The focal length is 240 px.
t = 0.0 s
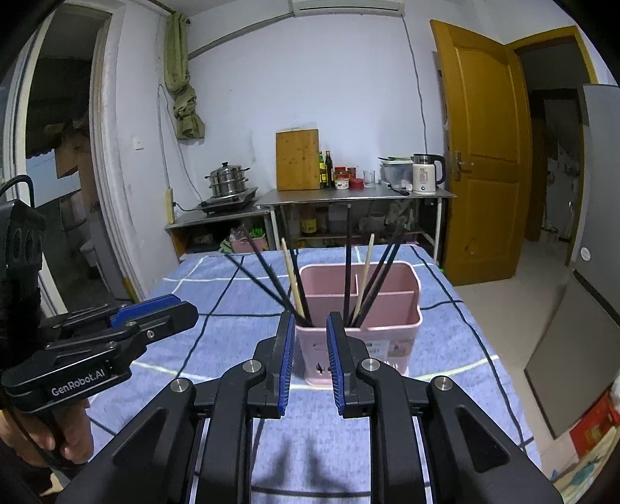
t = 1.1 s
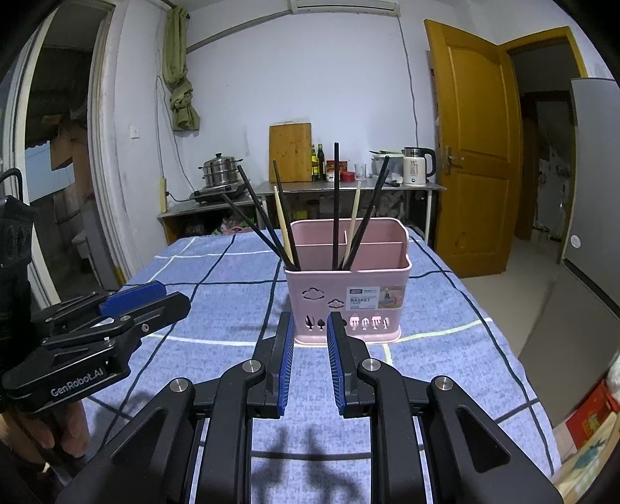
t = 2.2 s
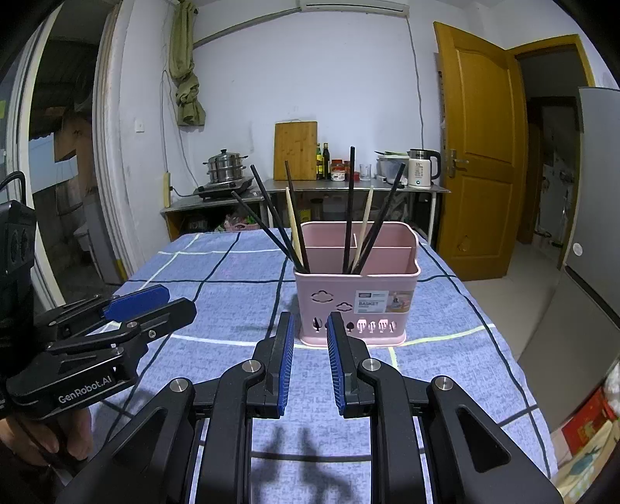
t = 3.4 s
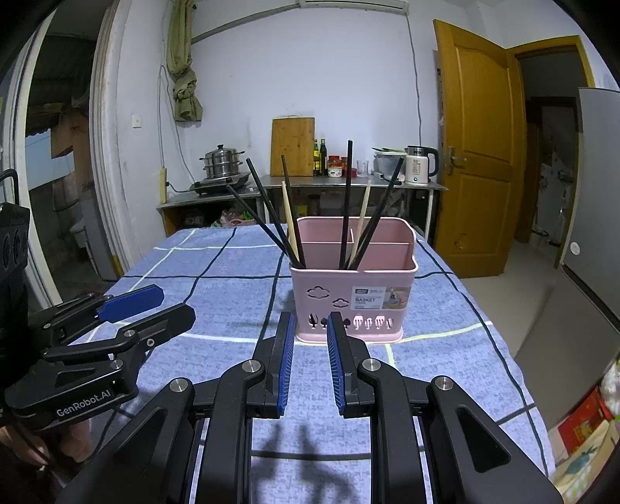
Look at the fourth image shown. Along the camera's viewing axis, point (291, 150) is one hundred fifty-five centimetres out.
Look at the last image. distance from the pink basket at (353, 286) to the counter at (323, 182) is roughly one hundred twenty centimetres
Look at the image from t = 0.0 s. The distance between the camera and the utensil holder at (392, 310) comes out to twenty-eight centimetres.
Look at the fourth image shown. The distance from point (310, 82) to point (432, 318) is one hundred seventy-three centimetres.
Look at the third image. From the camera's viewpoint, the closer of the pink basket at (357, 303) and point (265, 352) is point (265, 352).
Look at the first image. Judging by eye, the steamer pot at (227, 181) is one hundred thirty-nine centimetres from the camera.
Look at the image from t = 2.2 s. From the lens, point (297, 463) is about sixteen centimetres away.
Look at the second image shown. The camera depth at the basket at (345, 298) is twenty-seven centimetres.
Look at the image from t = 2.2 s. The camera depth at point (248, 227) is one hundred thirty-eight centimetres.
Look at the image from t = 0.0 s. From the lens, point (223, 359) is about thirty-five centimetres away.
